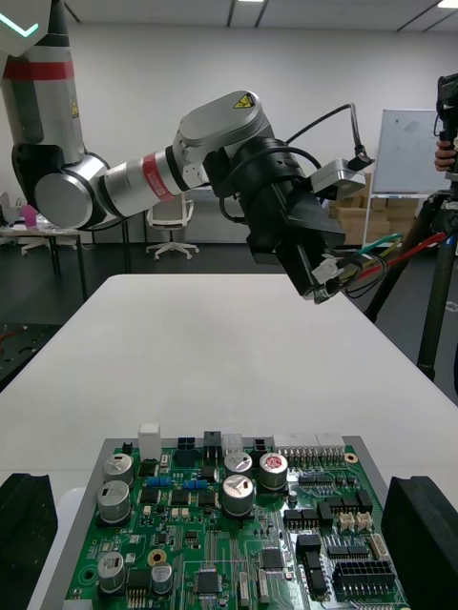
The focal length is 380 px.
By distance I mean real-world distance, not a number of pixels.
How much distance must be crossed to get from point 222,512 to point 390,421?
0.403 m

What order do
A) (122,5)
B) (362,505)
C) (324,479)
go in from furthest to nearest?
(122,5)
(324,479)
(362,505)

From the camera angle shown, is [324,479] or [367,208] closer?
[324,479]

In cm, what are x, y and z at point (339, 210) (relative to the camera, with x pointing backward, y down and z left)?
(-513.2, -131.7, -158.2)

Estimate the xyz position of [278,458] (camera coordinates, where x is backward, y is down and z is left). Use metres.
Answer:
(-0.237, 0.097, -0.034)

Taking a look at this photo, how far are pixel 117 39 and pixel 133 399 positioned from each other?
222.29 inches

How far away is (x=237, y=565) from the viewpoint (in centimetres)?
19.0

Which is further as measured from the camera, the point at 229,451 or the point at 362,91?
the point at 362,91

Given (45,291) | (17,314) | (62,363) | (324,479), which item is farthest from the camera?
(45,291)

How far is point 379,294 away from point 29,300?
291.5cm

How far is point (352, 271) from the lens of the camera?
0.374 metres

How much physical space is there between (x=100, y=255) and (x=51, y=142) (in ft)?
14.851

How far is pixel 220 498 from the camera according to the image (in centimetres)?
22.7

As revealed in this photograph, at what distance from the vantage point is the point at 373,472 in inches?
9.73

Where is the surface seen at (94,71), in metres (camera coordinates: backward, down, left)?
(-4.846, -3.063, 1.681)

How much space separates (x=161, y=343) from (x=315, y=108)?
5.292 m

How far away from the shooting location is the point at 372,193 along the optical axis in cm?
470.4

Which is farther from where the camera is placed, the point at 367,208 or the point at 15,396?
the point at 367,208

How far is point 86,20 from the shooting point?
4701 mm

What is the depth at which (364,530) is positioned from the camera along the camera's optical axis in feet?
0.678

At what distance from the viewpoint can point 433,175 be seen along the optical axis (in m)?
4.595

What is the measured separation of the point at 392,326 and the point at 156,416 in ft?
9.008

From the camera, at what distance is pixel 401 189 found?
4.653 m
